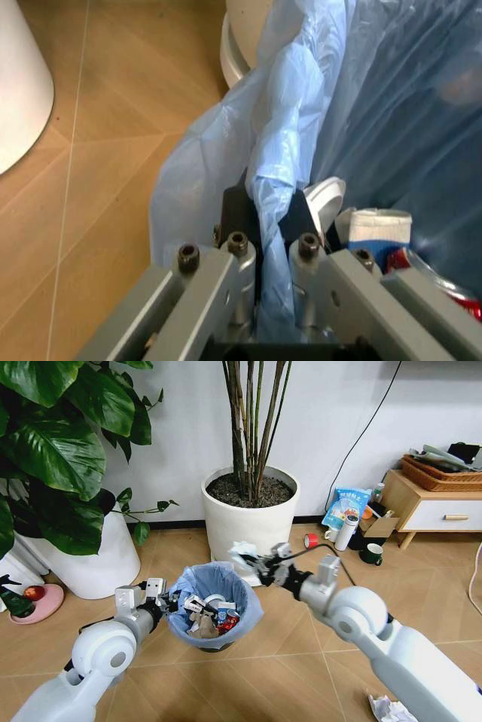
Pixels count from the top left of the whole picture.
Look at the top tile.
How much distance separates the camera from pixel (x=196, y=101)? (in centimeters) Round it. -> 61 cm
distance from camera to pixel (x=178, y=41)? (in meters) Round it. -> 0.68 m
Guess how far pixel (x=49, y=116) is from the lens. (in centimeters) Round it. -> 53 cm
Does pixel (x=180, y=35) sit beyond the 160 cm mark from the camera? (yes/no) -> no
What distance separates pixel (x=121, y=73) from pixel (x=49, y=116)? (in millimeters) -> 171 mm
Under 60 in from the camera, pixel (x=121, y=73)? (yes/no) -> yes
